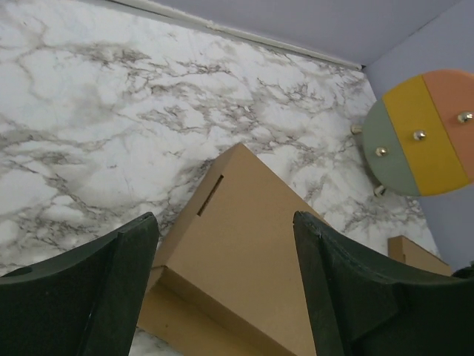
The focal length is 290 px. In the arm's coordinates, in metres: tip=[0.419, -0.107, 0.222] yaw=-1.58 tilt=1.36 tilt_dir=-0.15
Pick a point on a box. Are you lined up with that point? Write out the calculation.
Box: pixel (226, 259)
Where the gripper would land if lowered straight down: (122, 270)
Offset right in the picture ≈ 0.087 m
Offset up in the picture ≈ 0.010 m
Picture right, in the arm's axes = (cos(yaw), sin(yaw)) = (cos(-1.58), sin(-1.58)) = (-0.009, -1.000)
Picture up, in the arm's axes = (-sin(yaw), cos(yaw)) = (1.000, -0.009)
Move = offset right × picture right + offset up × picture up = 0.087 × (-0.009, -1.000) + 0.010 × (1.000, -0.009) = (0.009, -0.087) m
New position = tip + move = (0.419, -0.107) + (0.009, -0.087) = (0.428, -0.194) m
Distance to move = √(0.009² + (-0.087)²) = 0.087 m
Lined up (within 0.02 m)? 0.087 ≥ 0.02, so no
